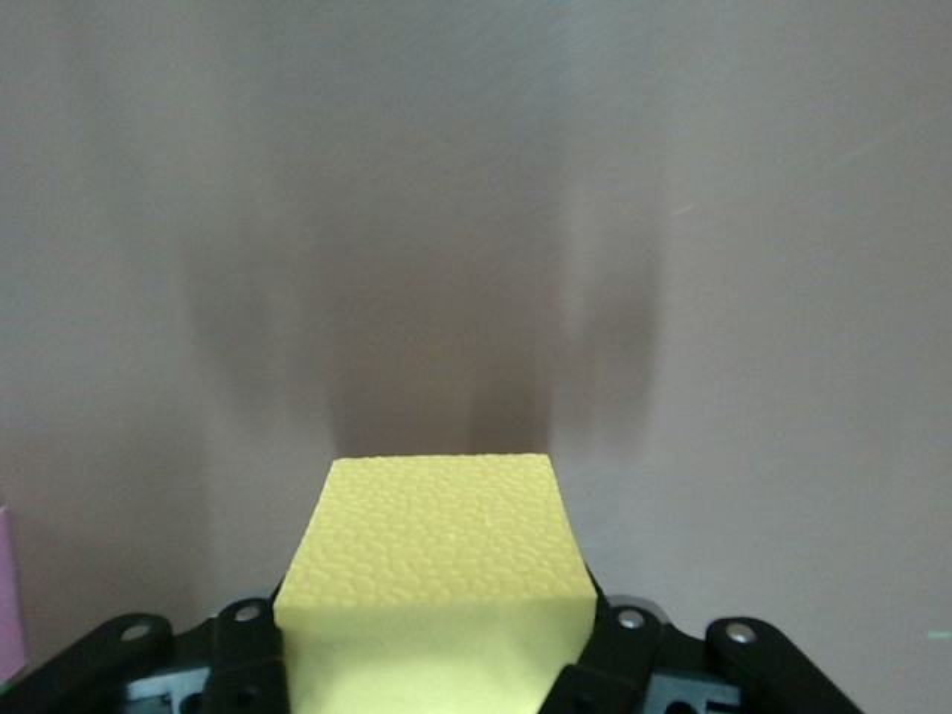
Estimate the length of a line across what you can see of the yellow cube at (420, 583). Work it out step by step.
True size: about 6.1 cm
Edge pixels: (281, 583), (594, 583)
Apparent size = 594 - 281 = 313 px
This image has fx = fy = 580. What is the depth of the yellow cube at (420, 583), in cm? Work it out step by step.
Depth = focal length * true size / apparent size = 580 * 6.1 / 313 = 11.3 cm
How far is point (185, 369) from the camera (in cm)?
18.8
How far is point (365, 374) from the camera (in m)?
0.185
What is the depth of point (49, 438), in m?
0.195
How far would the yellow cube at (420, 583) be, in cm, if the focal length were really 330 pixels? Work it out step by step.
Depth = focal length * true size / apparent size = 330 * 6.1 / 313 = 6.4 cm
